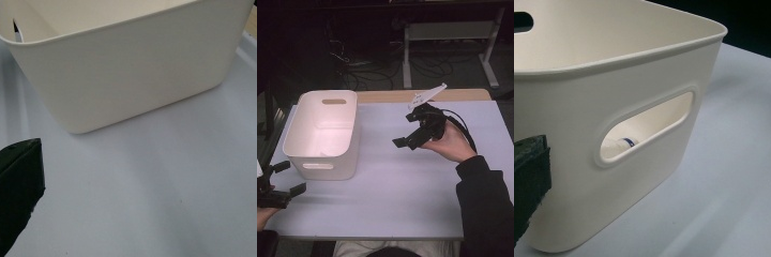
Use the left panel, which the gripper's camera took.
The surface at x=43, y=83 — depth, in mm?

218 millimeters

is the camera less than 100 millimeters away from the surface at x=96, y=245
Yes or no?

No

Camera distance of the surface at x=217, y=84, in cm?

32.0 centimeters

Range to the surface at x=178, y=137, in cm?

29.2 centimeters

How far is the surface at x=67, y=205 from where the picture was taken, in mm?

256 millimeters

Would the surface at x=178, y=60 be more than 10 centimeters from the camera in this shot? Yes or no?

Yes

